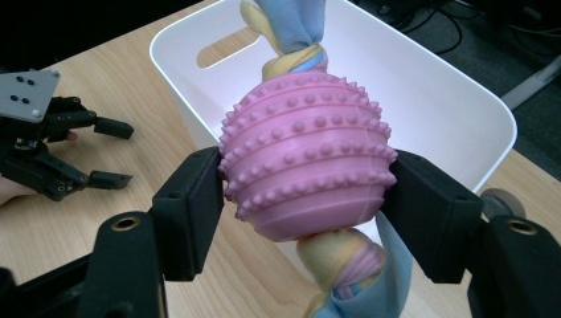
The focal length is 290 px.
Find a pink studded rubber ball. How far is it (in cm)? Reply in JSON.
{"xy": [308, 155], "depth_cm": 7.6}
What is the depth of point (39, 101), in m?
0.240
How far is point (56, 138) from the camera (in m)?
0.326
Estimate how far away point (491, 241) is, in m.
0.063
